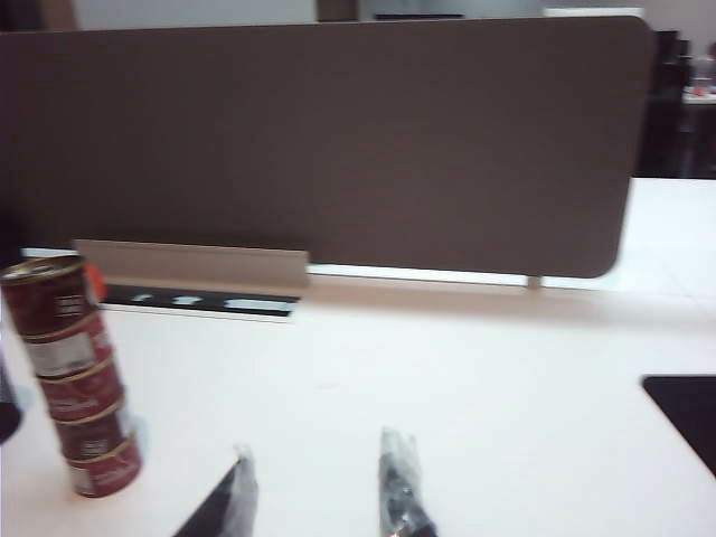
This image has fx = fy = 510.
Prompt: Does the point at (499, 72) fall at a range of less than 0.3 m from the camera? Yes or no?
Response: No

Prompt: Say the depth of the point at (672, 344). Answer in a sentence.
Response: The point at (672, 344) lies at roughly 58.0 cm from the camera.

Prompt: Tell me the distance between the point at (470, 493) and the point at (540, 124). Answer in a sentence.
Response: The straight-line distance between the point at (470, 493) and the point at (540, 124) is 44.2 cm.

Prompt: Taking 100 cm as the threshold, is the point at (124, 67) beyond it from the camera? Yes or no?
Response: No

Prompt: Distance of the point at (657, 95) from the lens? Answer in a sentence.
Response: The distance from the camera to the point at (657, 95) is 286.8 cm.

